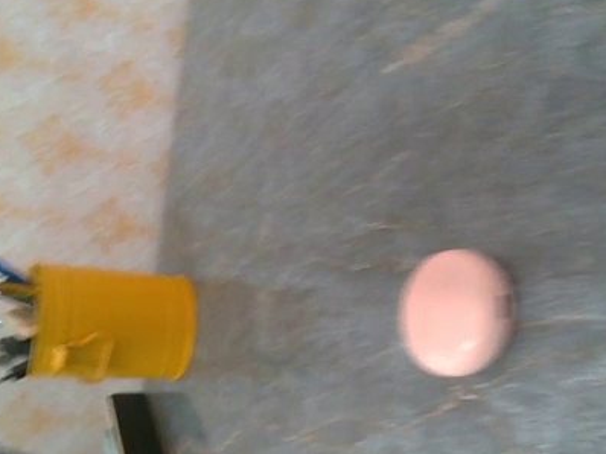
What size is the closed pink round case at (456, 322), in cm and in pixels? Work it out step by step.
Actual size ≈ 4.9 cm
Endpoints: (456, 249), (456, 377)
Apparent size = 377 − 249 = 128 px
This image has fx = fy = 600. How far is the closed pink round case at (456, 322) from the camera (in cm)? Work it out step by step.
Depth = focal length × actual size ÷ apparent size = 600 × 4.9 ÷ 128 = 23.0 cm
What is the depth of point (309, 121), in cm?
36.2
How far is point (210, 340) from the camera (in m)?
0.47
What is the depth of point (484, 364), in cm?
22.5
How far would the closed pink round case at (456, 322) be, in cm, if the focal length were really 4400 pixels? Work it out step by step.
Depth = focal length × actual size ÷ apparent size = 4400 × 4.9 ÷ 128 = 168.4 cm
